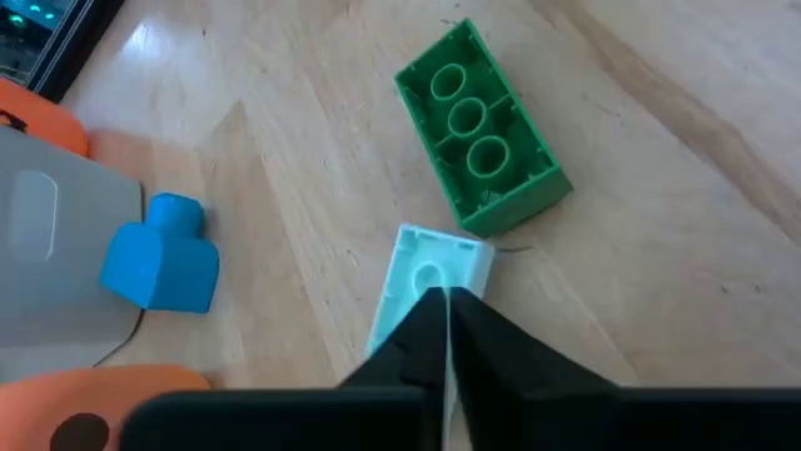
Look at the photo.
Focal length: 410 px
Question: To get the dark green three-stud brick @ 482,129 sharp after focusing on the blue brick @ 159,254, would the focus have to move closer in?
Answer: Yes

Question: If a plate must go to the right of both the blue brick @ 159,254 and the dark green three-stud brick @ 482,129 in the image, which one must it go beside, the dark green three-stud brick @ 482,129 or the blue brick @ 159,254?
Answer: The dark green three-stud brick

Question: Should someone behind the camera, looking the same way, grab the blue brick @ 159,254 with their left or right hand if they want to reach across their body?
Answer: Right

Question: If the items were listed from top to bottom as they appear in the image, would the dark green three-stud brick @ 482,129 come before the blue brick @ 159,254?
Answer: Yes

